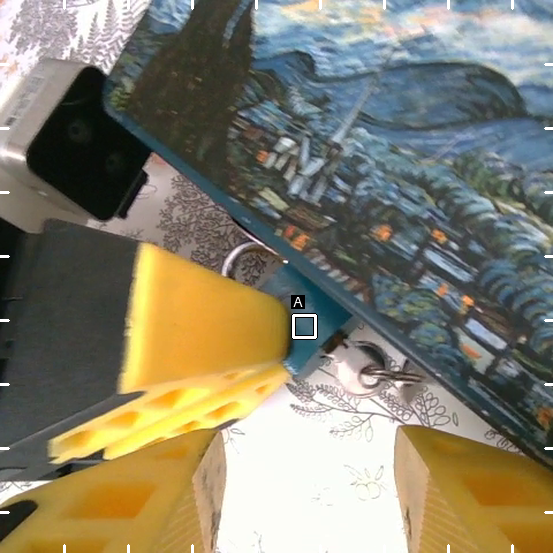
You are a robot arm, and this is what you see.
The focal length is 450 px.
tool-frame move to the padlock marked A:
left 0.00 meters / up 0.01 meters / forward 0.03 meters
